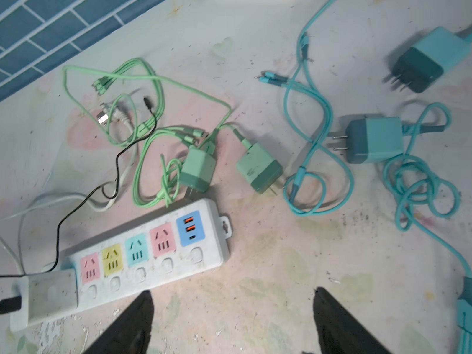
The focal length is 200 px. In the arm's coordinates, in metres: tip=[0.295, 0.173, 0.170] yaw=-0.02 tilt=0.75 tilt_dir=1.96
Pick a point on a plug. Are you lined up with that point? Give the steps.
Plug: pixel (49, 291)
Spot straight below the gripper: (273, 257)
Offset right in the image ≈ -0.275 m
Offset up in the image ≈ -0.041 m
Image right, in the arm's axes = (cos(yaw), sin(yaw)) = (cos(-0.02), sin(-0.02)) = (1.000, -0.020)
Image up, in the arm's axes = (-sin(yaw), cos(yaw)) = (0.020, 1.000)
Move = offset right × image right + offset up × image up = -0.275 × (1.000, -0.020) + (-0.041) × (0.020, 1.000) = (-0.276, -0.036) m
Target = tip + move = (0.295, 0.173) + (-0.276, -0.036) = (0.019, 0.137) m
Distance to move = √((-0.276)² + (-0.036)²) = 0.278 m
Lined up (within 0.02 m)? 0.278 ≥ 0.02, so no
